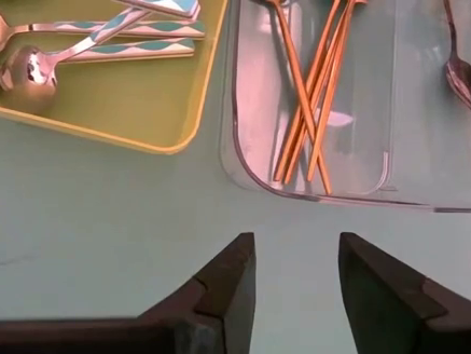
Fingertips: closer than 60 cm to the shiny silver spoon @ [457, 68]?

Yes.

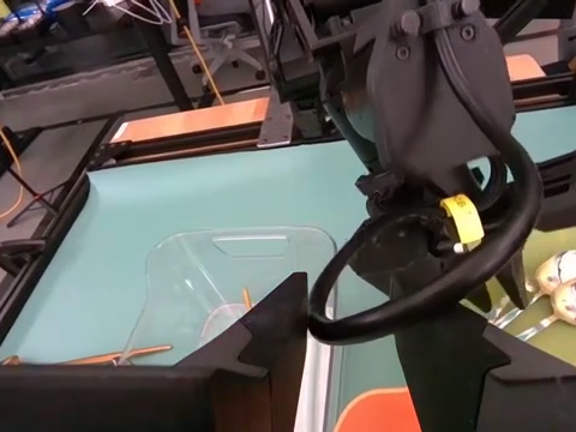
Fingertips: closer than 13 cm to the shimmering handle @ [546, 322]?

No.

